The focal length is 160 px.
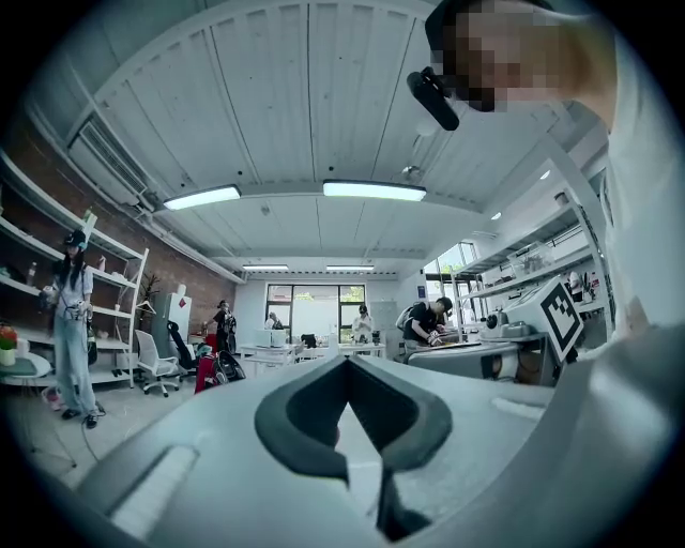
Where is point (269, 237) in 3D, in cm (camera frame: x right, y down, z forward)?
(-160.1, -82.5, 316.8)

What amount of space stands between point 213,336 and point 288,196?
394.9cm

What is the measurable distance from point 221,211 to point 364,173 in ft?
7.89

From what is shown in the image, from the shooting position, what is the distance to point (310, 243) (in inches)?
138.82

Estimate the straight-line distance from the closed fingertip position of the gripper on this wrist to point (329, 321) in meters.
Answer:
5.26

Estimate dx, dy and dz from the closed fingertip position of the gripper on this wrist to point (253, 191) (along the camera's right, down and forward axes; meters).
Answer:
(-1.207, -1.165, 1.685)

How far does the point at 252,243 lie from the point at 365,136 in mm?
3189

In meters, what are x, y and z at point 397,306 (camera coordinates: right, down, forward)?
(1.772, 1.035, 5.261)

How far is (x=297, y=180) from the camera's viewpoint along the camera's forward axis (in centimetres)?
186.2

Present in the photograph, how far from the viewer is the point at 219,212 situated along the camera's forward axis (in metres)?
2.26

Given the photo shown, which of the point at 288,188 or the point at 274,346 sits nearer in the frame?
the point at 288,188

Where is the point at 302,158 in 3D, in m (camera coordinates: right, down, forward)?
(-0.486, -1.335, 1.566)

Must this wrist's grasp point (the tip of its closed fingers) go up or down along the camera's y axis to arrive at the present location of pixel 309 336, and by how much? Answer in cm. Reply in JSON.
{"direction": "down", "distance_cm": 180.7}

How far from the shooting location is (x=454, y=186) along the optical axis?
187.4cm

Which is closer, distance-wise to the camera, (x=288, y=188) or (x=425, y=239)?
(x=288, y=188)

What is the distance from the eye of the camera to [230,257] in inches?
138.89

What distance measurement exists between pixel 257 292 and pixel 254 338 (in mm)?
3349

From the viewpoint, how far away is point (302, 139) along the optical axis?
1342mm

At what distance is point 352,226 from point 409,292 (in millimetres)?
3610

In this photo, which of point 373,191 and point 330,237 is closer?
point 373,191

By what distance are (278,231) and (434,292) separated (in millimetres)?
5681

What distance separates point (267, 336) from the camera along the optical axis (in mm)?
2165

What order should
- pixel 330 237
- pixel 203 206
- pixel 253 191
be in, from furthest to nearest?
pixel 330 237, pixel 203 206, pixel 253 191

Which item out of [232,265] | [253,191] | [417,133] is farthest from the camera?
[232,265]

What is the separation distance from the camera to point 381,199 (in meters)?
2.25

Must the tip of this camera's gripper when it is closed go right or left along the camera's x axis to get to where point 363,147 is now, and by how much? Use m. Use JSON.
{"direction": "right", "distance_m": 0.187}

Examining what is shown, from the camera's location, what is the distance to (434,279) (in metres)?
5.89
